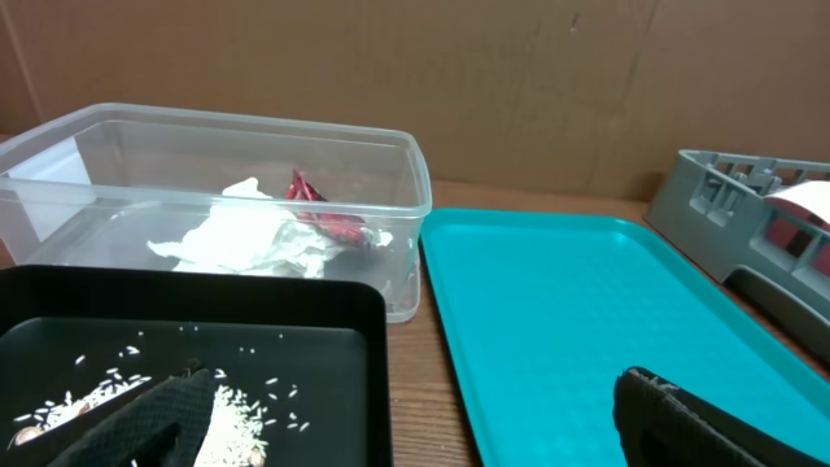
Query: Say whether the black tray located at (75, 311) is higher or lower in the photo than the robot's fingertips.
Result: higher
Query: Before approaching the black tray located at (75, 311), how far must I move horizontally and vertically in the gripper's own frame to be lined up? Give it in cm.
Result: left 25.1, down 11.4
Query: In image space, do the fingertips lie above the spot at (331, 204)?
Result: no
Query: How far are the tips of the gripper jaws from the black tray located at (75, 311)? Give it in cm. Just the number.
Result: 32.8
